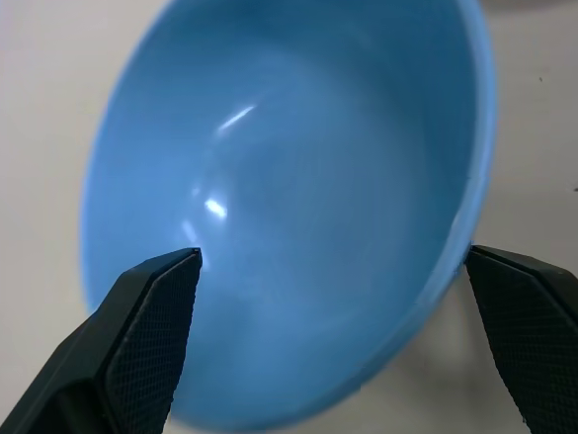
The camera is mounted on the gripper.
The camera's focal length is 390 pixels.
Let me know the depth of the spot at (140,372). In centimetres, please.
The spot at (140,372) sits about 6.7 centimetres away.
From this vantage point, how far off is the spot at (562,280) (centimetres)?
Its depth is about 7.0 centimetres.
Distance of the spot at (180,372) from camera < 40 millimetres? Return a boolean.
False
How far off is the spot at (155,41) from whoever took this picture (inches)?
It's 5.7 inches away.
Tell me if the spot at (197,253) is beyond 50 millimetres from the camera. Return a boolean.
True
